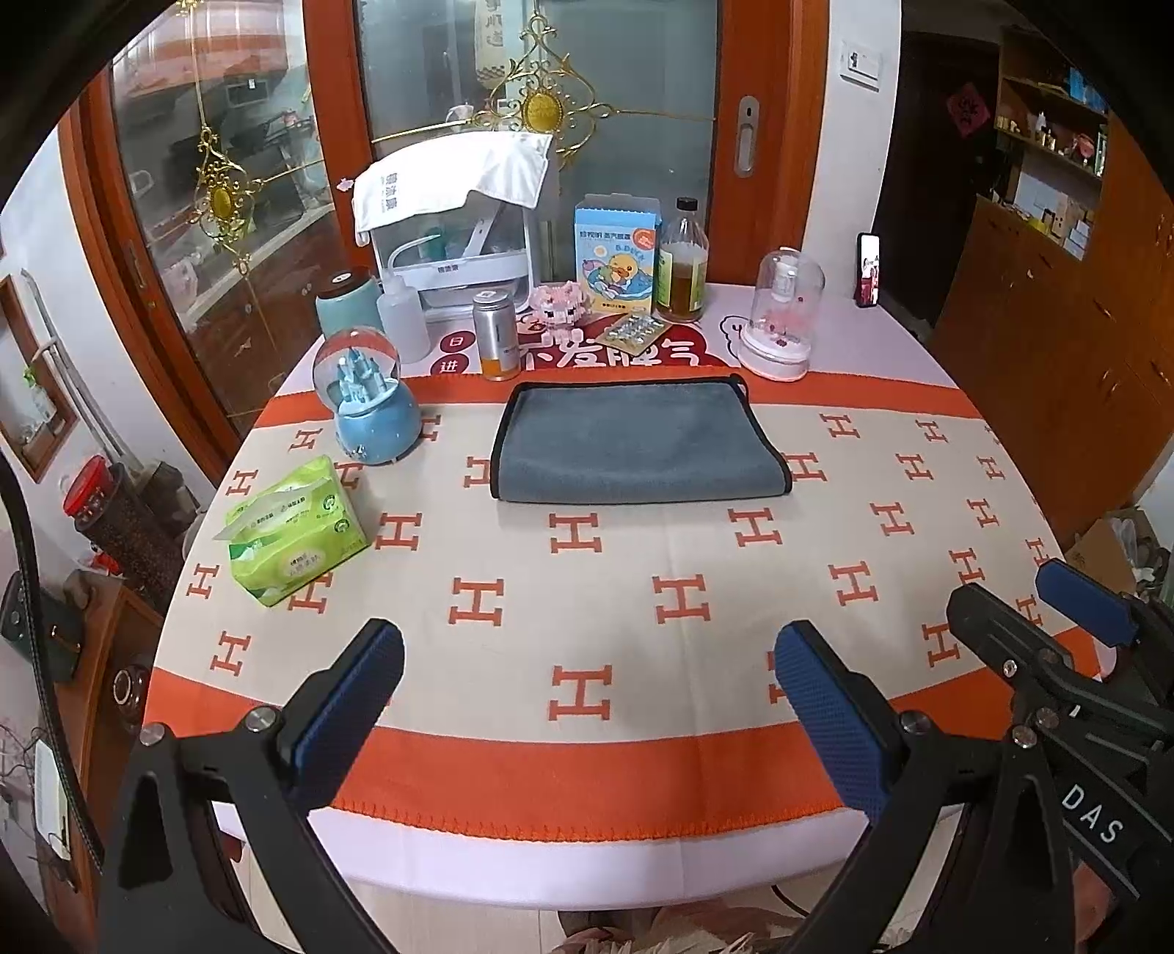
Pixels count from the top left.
**Question:** If I want to set a napkin beside the can at pixel (496, 335) on the side facing the green tissue pack at pixel (294, 529), which side of the can at pixel (496, 335) is that in the image, right or left?
**Answer:** left

**Question:** Compared with panning left, does panning the camera right carry less or more chance of the green tissue pack at pixel (294, 529) blocking the middle of the view?
**Answer:** less

